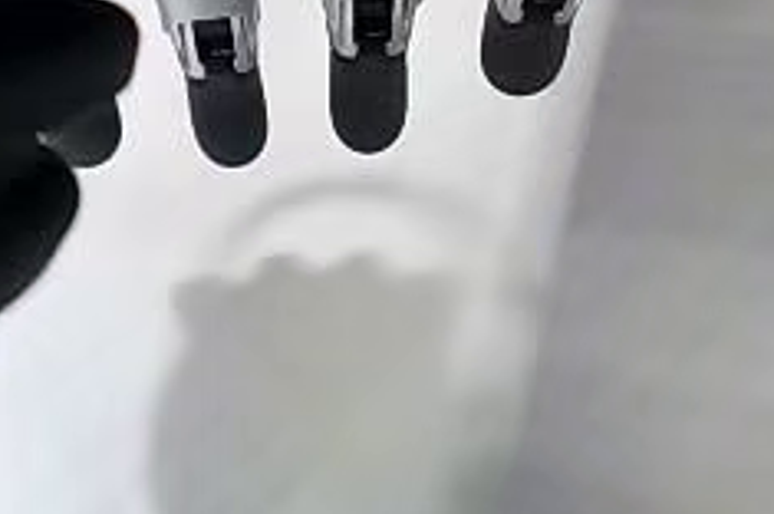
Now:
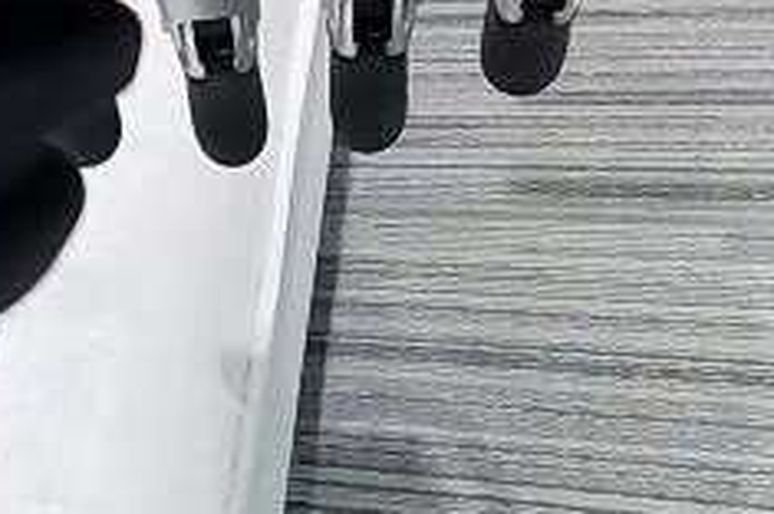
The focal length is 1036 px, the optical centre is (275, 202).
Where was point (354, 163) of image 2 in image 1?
out of view
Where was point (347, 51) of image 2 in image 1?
on the gripper
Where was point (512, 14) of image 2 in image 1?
on the gripper
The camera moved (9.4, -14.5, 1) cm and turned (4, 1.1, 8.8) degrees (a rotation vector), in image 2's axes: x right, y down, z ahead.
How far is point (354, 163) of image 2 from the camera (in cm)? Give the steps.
Match in image 1: out of view, so can't triangulate
Estimated depth ≈ 69.9 cm
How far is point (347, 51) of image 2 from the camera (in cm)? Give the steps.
Match in image 1: it moves with the camera, so can't triangulate
Estimated depth ≈ 18.7 cm
